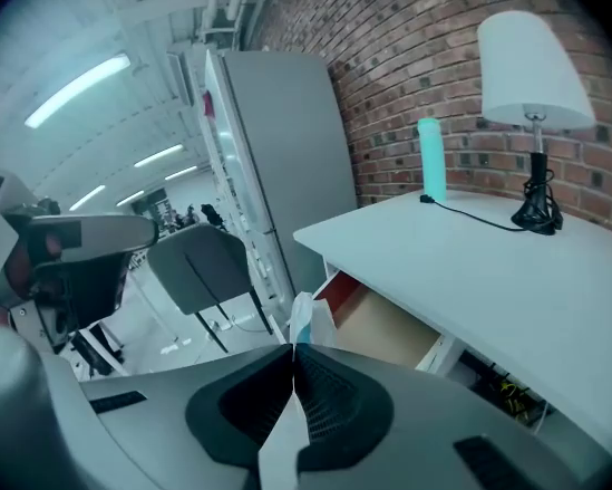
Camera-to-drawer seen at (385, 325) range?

14.4in.

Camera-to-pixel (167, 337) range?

48.4in.

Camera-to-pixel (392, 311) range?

15.1in.

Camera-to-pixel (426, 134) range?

14.0in.

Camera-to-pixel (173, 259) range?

22.1in.

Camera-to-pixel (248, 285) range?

30.7in.

